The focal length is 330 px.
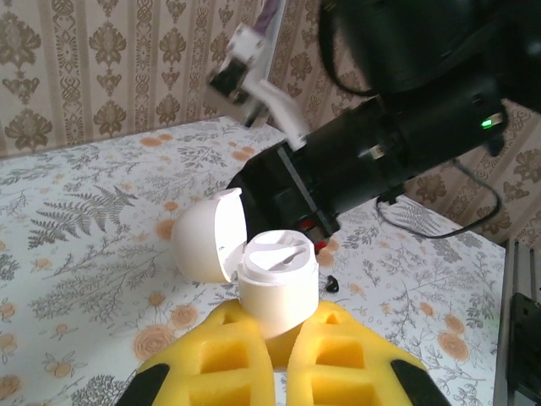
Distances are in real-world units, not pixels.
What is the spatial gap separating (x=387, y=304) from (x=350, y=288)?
0.05 m

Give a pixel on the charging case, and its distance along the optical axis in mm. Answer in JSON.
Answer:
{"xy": [276, 293], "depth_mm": 75}

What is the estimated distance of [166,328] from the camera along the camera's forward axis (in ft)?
1.11

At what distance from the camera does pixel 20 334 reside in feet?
0.98

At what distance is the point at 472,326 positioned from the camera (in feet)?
1.48

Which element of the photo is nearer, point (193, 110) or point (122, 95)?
point (122, 95)

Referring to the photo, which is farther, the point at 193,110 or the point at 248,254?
the point at 193,110

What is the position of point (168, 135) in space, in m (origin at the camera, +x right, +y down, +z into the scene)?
(-0.221, -0.143, 0.693)

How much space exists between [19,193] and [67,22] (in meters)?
0.28

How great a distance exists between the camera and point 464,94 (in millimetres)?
164

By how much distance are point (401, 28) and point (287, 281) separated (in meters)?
0.12

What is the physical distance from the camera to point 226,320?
0.259 ft

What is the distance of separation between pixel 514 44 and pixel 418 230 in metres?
0.52

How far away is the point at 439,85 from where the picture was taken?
0.555 feet

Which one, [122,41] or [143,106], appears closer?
[122,41]

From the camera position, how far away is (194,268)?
0.08m

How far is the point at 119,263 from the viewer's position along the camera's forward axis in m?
0.39

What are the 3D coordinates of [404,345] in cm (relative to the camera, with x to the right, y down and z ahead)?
(15.9, 17.2, 39.7)
